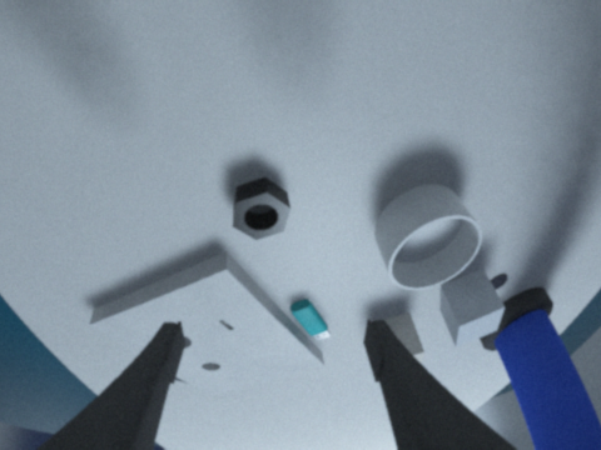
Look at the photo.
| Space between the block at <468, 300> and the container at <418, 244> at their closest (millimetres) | 49 |
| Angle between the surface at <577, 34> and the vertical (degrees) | 90 |
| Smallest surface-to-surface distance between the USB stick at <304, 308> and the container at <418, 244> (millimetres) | 60 |
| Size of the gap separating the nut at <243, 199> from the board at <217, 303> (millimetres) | 26 |
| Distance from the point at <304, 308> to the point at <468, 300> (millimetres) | 123 |
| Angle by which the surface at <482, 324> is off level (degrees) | 1 |
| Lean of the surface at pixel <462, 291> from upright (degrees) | 0 |
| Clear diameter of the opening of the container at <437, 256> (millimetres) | 54 |
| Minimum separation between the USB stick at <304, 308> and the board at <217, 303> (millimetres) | 6 |
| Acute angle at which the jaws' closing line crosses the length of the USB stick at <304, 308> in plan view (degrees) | 65 |
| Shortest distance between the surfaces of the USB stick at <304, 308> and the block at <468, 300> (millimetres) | 93 |
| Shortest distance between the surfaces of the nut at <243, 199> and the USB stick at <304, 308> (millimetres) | 77 |
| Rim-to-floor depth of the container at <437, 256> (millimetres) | 21 |
